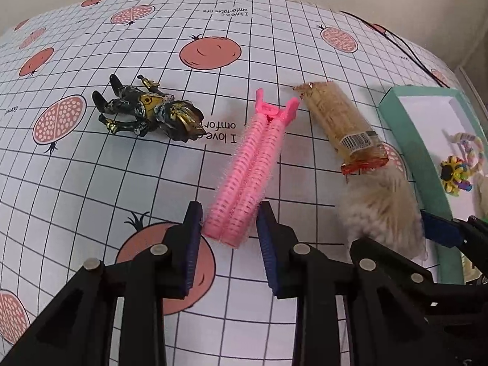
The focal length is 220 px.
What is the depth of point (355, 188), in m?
0.123
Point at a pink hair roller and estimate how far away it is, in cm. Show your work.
Location: (250, 170)
Opposite edges: (232, 159), (271, 175)
Apparent size = √((271 - 232)² + (175 - 159)²) = 42 px
Physical size ≈ 2.4 cm
Distance = focal length · physical size / apparent size = 220 · 2.4 / 42 = 12.6 cm
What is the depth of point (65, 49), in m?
0.243
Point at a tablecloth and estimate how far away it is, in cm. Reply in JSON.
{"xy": [47, 228], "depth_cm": 12.8}
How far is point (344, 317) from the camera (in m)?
0.108
